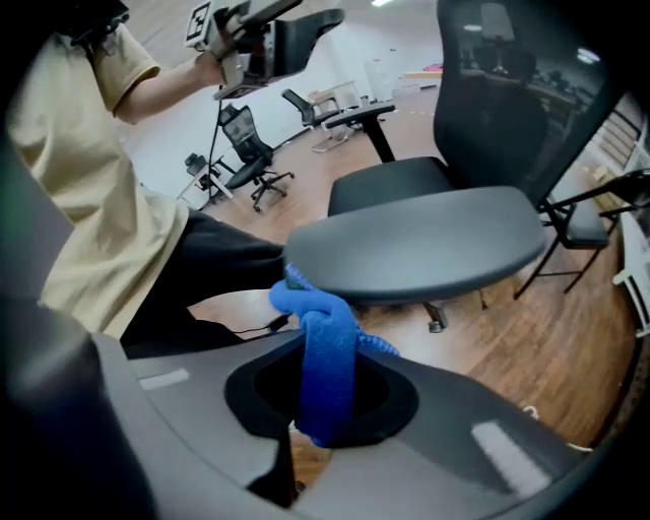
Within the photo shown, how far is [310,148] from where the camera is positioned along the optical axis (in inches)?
87.84

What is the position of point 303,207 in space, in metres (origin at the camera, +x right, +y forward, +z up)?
(-0.213, 1.362, 0.429)

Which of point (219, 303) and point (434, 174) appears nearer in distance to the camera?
point (434, 174)

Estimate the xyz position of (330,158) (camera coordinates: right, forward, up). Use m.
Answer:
(0.051, 1.715, 1.181)

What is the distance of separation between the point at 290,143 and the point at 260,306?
3474 mm

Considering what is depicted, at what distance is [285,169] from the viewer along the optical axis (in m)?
2.11

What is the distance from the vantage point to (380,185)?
46.5 cm

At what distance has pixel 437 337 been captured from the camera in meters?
0.53

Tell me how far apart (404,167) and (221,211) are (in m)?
2.86

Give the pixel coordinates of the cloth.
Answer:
[327, 355]

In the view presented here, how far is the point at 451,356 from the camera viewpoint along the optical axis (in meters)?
0.46

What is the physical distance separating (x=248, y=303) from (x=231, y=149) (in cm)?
340.0

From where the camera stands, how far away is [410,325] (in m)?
0.60

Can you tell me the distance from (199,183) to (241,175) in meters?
2.32

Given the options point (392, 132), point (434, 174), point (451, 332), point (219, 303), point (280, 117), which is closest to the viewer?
point (434, 174)

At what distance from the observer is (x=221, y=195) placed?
9.727 ft

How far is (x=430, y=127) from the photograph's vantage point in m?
1.37

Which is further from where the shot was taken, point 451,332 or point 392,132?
point 392,132
